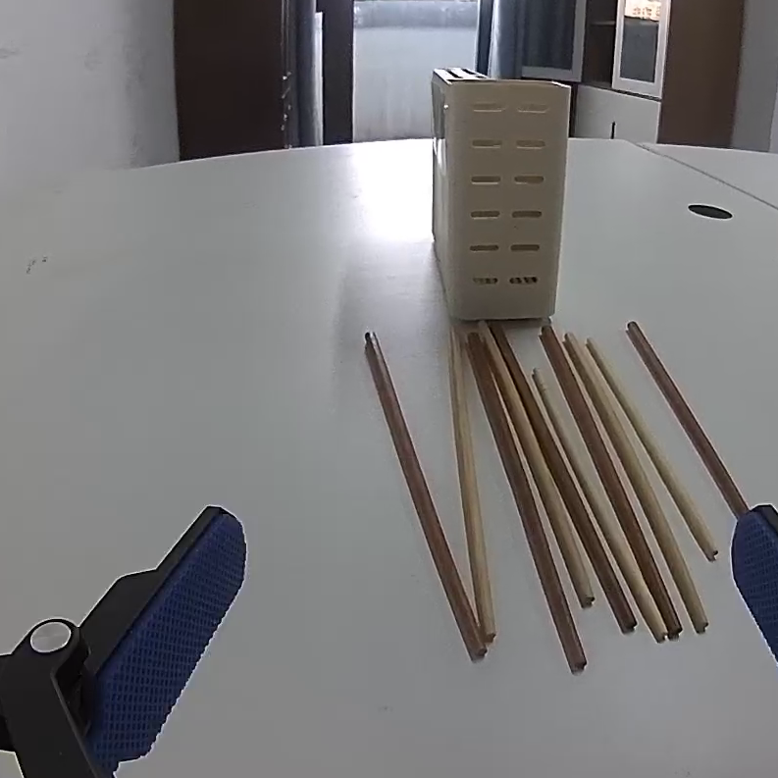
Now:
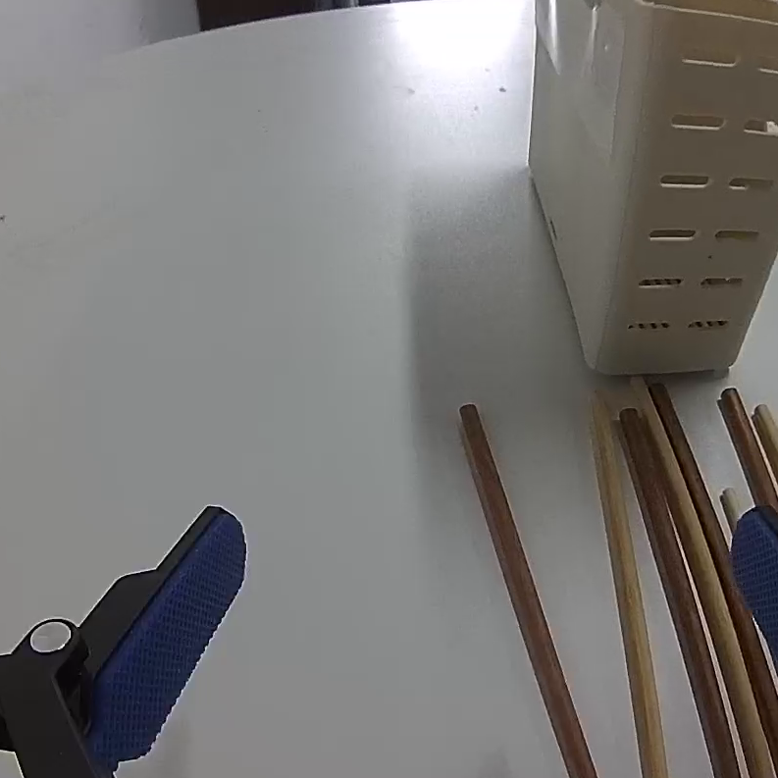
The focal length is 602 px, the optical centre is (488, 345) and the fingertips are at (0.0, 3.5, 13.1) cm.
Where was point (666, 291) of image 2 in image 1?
[489, 255]
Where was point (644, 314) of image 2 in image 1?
[477, 271]
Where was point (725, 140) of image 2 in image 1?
[506, 153]
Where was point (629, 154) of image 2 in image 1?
[452, 169]
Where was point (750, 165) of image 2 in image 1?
[525, 167]
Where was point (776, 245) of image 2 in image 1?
[558, 221]
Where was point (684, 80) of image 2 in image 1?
[475, 120]
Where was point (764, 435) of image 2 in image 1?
[573, 354]
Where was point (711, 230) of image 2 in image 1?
[509, 211]
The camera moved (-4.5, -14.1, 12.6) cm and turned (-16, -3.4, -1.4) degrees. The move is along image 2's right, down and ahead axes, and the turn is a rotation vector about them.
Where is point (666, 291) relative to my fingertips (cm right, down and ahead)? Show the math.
Same point in image 1: (489, 255)
Lens distortion: small
With the camera's turn undone = (489, 255) rotated by (16, 3.4, 1.4) degrees = (531, 71)
Shift in y = 71 − 291 = -220 px
Pixels from centre = 71 − 345 = -274 px
Depth = (focal length × move down − pixels from centre × move ahead) / shift = (602 × (-14.1) − (-274) × 12.6) / (-220) = (-8488.2 − (-3452.4)) / (-220) = -5035.8 / (-220) = 22.9 cm
Right of the camera ≈ 7.0 cm
Down from the camera ≈ -2.1 cm
From the fingertips = (right, down, depth) − fingertips = (7.0, -2.1, 22.9) − (0.0, 3.5, 13.1) = (7.0, -5.6, 9.8) cm
If I closed now, would that point be between the fingertips? no
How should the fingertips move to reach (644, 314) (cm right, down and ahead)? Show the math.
Same point in image 1: (477, 271)
Lens distortion: small
With the camera's turn undone = (477, 271) rotated by (16, 3.4, 1.4) degrees = (518, 89)
Shift in y = 89 − 314 = -225 px
Pixels from centre = 89 − 345 = -256 px
Depth = (focal length × move down − pixels from centre × move ahead) / shift = (602 × (-14.1) − (-256) × 12.6) / (-225) = (-8488.2 − (-3225.6)) / (-225) = -5262.6 / (-225) = 23.4 cm
Right of the camera ≈ 6.2 cm
Down from the camera ≈ -1.3 cm
From the fingertips = (right, down, depth) − fingertips = (6.2, -1.3, 23.4) − (0.0, 3.5, 13.1) = (6.2, -4.8, 10.3) cm
If I closed now, would that point be between the fingertips? no
